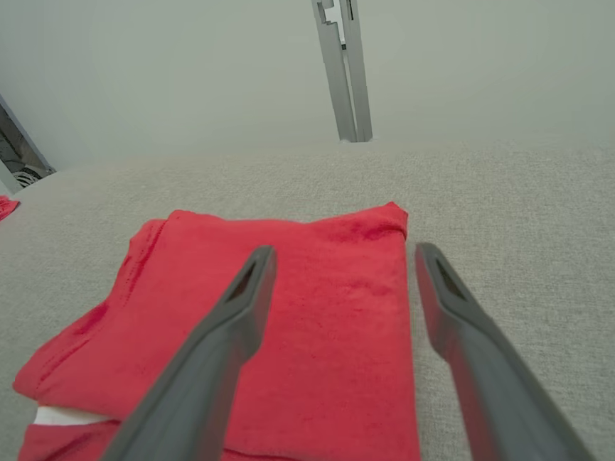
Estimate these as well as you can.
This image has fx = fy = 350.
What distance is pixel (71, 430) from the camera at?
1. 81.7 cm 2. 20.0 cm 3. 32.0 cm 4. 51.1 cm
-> 2
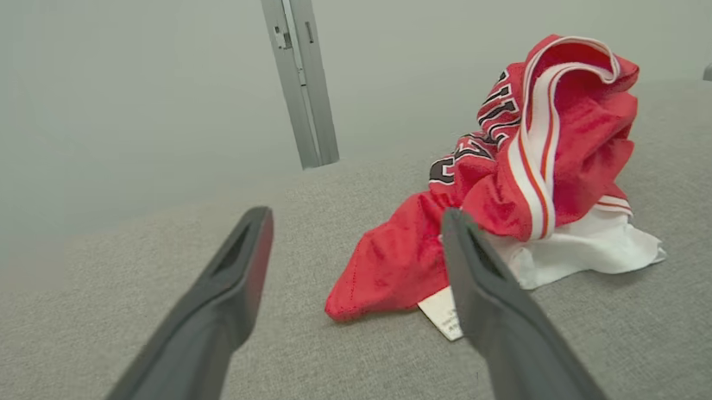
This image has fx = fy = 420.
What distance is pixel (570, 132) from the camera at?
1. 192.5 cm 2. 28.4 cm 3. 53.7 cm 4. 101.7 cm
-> 2
